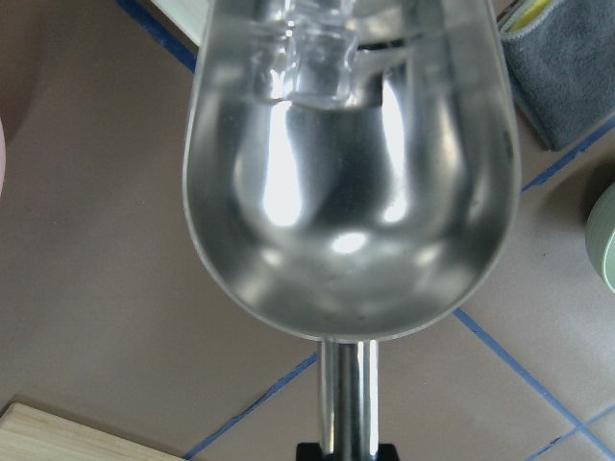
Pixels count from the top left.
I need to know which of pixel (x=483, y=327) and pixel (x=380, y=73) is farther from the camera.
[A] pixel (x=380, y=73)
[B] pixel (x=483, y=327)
[B]
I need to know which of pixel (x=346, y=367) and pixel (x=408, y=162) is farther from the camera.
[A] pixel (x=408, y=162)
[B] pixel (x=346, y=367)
[A]
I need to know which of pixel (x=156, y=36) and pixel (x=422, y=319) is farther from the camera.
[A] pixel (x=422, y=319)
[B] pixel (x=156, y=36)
[B]
